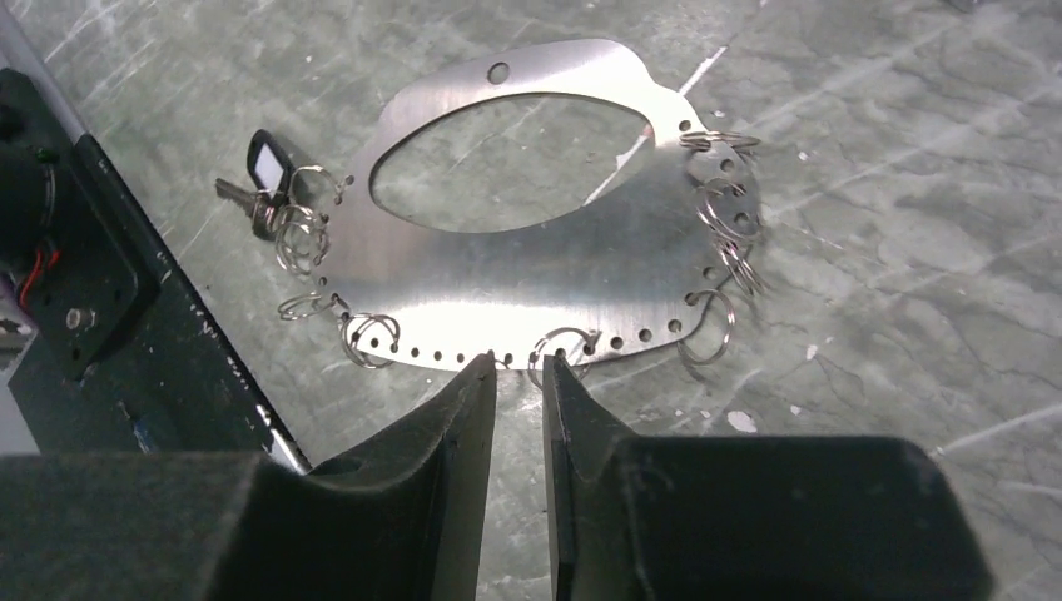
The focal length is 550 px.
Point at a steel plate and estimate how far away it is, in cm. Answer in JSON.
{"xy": [595, 272], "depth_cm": 18.3}
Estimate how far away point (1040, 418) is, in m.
0.136
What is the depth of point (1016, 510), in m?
0.136
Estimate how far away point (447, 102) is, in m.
0.212
